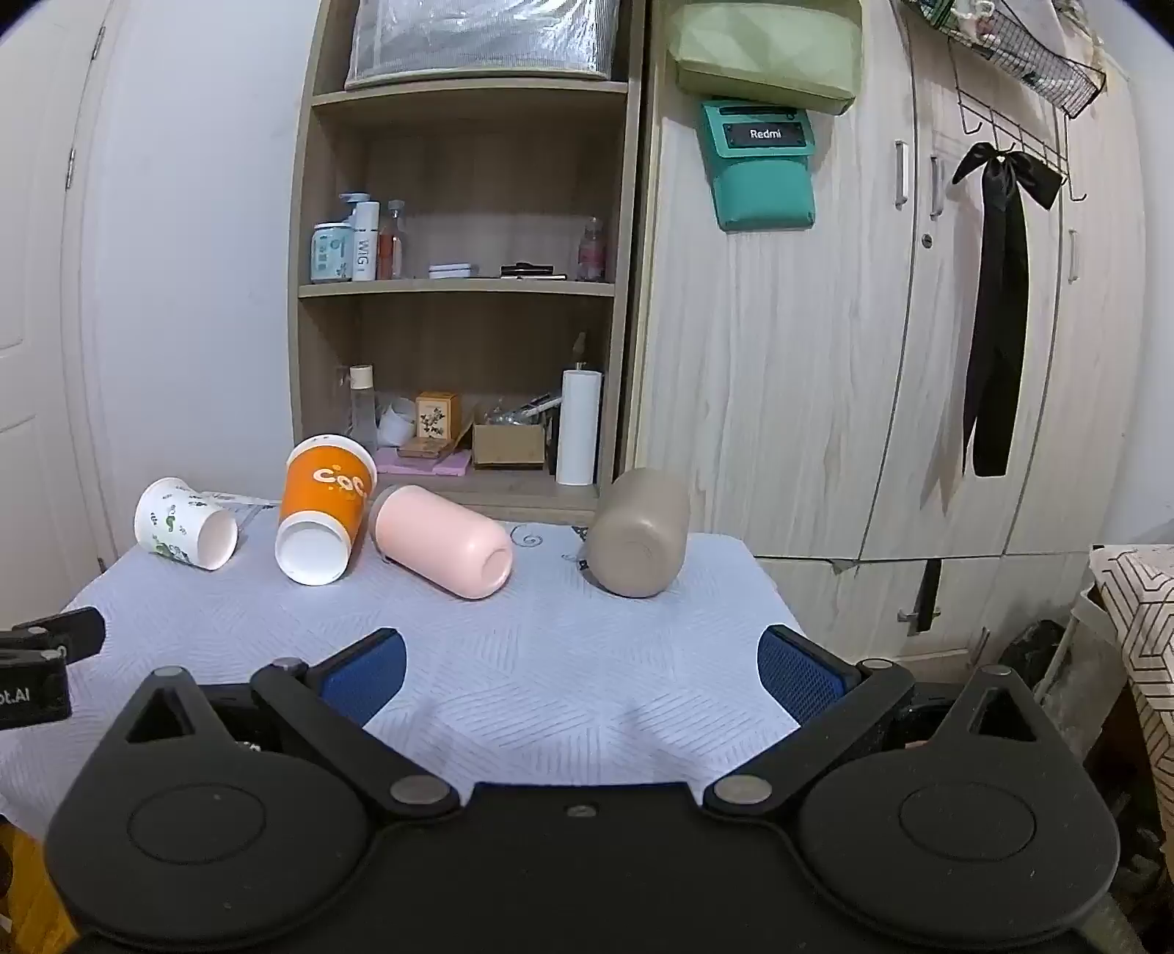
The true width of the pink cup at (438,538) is 58 millimetres.
